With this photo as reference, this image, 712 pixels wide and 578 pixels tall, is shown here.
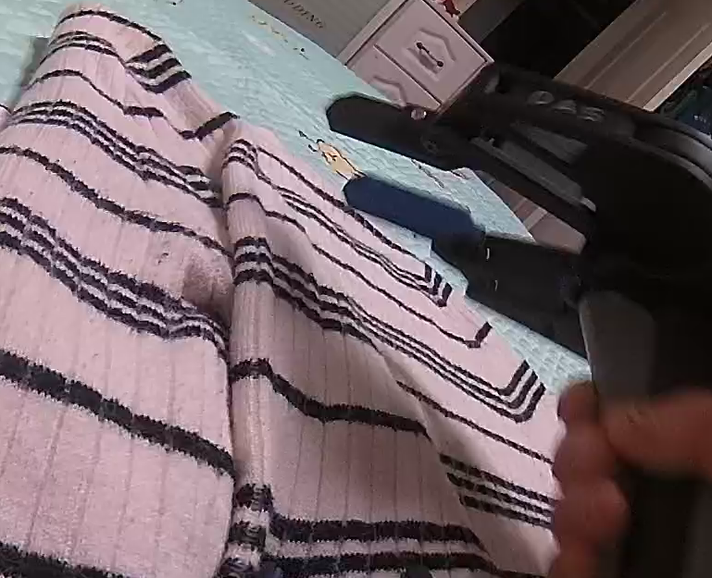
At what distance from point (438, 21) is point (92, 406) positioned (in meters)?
2.453

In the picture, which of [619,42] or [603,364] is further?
[619,42]

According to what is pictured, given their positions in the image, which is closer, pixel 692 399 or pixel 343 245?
pixel 692 399

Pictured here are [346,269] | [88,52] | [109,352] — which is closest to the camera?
[109,352]

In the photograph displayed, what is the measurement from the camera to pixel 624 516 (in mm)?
164

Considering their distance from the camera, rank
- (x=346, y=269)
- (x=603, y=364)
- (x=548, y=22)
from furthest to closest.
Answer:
(x=548, y=22) → (x=346, y=269) → (x=603, y=364)

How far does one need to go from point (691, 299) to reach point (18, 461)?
0.170 meters

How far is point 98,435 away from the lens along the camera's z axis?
12.6 cm

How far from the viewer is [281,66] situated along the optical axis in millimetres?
849

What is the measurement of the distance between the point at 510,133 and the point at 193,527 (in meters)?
0.137

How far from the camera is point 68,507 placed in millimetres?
110

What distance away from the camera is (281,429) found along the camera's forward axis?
16.6 cm

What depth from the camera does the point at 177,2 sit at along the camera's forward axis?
0.720 m

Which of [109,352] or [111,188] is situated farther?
[111,188]

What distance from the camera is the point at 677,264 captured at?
6.89 inches

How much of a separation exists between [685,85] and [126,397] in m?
3.204

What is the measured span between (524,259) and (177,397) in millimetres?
147

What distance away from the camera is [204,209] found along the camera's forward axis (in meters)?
0.241

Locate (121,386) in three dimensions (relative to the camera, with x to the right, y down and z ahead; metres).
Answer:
(-0.050, 0.020, 0.141)

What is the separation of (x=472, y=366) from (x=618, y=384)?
216mm

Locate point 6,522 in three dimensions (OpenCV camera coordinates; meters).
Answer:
(-0.058, 0.037, 0.098)

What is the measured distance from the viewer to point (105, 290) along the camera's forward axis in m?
0.165

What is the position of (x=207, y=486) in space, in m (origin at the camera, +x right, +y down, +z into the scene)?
(-0.031, 0.041, 0.138)
